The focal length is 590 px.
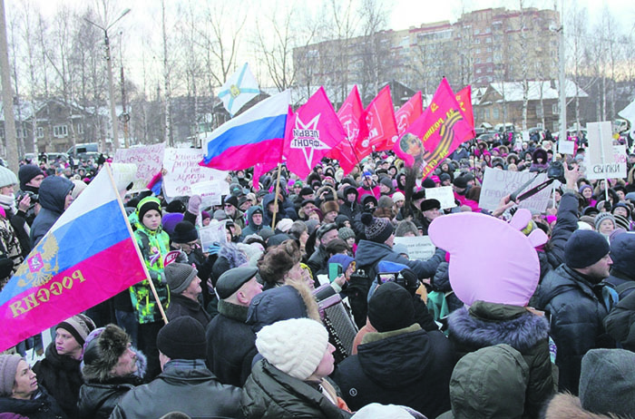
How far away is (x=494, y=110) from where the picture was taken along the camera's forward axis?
7362 cm

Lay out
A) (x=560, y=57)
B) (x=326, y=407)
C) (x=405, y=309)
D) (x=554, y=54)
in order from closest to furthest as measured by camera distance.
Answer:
(x=326, y=407) → (x=405, y=309) → (x=560, y=57) → (x=554, y=54)

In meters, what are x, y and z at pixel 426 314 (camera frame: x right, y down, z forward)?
(0.65, 0.62, 3.46)

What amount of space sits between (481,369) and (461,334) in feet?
2.80

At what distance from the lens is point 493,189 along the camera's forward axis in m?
7.34

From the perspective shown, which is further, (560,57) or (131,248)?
(560,57)

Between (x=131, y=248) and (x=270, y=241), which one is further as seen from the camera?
(x=270, y=241)

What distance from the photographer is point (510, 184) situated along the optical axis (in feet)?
23.2

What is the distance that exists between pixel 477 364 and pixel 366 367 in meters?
0.90

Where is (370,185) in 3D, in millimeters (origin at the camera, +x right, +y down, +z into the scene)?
(987, -447, 10914)

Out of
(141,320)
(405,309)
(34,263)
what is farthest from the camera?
(141,320)

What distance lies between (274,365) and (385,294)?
78 cm

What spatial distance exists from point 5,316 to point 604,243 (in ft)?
12.1

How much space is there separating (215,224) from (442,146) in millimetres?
5325

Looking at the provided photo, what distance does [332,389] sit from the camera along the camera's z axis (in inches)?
113

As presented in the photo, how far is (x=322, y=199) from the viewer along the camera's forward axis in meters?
9.35

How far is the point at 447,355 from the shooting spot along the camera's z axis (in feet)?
10.2

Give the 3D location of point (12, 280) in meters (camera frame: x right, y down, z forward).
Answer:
(-1.92, 0.45, 3.69)

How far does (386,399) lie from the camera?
121 inches

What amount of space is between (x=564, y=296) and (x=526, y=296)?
1.97ft

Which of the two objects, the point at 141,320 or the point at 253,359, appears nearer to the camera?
the point at 253,359

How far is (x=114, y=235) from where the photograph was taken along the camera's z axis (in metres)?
4.05

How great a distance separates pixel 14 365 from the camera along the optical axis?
10.1ft
